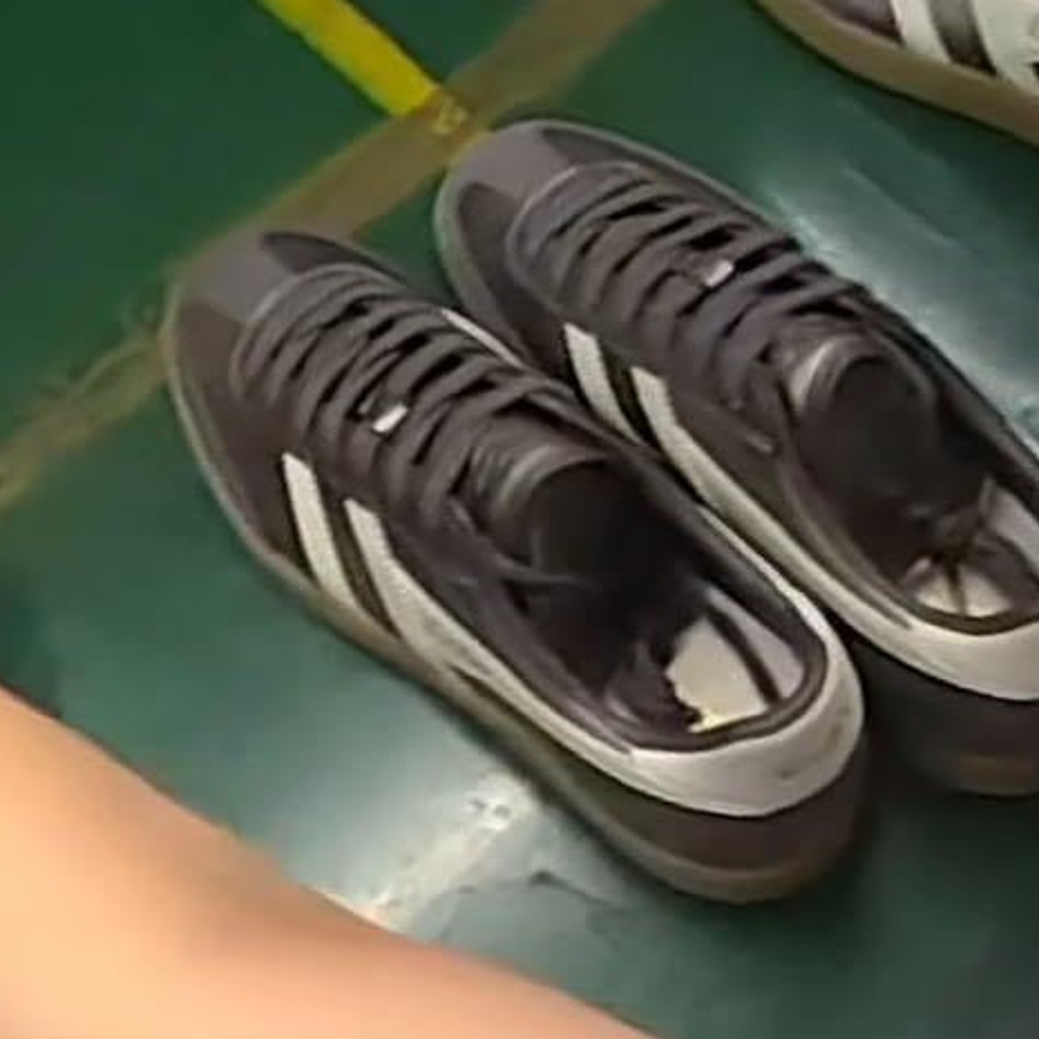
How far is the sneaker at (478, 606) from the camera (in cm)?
51.1
